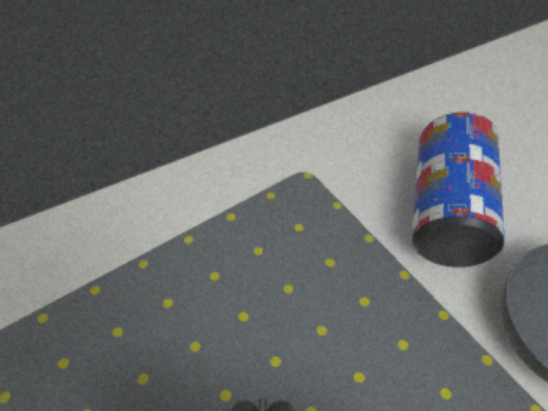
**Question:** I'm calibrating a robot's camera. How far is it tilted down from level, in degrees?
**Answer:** Around 52 deg.

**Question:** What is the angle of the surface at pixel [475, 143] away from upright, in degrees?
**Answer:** Around 84 deg.

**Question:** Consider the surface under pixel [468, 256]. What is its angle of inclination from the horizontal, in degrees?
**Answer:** Around 90 deg.

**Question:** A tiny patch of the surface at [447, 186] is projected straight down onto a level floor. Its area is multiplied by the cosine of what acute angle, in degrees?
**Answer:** Around 31 deg.

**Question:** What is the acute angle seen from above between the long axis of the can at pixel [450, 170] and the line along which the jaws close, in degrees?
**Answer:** Around 77 deg.

